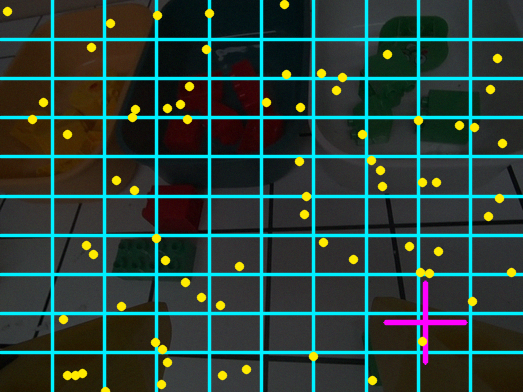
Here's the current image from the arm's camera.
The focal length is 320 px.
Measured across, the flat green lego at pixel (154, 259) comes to 0.033m.
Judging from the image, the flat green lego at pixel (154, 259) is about 0.066m long.
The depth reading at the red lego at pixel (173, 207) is 0.270m.
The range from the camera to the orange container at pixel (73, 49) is 0.414m.
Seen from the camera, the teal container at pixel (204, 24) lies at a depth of 0.388m.
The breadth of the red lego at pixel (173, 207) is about 0.050m.
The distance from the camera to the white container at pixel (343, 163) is 0.232m.
